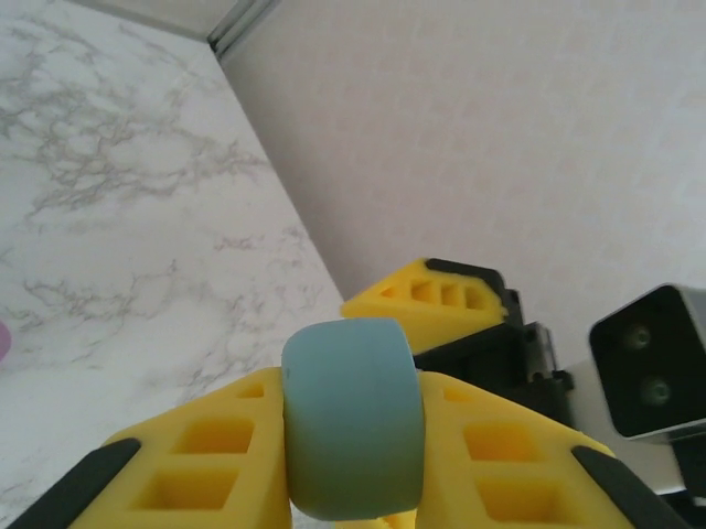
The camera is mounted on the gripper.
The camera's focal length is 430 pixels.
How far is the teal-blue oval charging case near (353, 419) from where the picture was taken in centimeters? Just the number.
7.4
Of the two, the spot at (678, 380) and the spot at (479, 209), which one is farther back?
spot at (479, 209)
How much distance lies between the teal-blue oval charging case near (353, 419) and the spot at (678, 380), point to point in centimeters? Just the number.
11.1
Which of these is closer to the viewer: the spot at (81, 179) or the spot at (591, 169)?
spot at (81, 179)
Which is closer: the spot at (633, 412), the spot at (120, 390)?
spot at (633, 412)
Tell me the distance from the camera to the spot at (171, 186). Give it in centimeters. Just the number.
51.9
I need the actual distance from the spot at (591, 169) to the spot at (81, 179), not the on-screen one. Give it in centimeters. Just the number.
60.8
